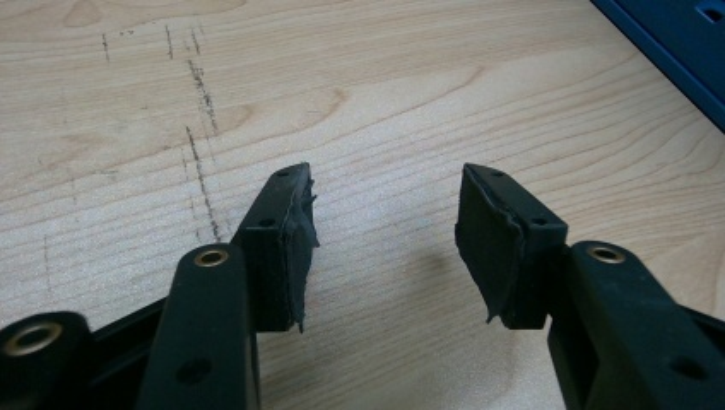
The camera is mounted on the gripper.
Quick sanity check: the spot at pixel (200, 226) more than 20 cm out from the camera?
No
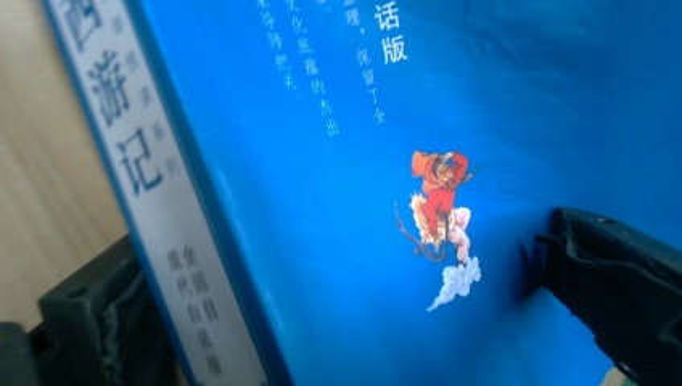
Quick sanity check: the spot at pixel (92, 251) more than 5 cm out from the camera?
Yes
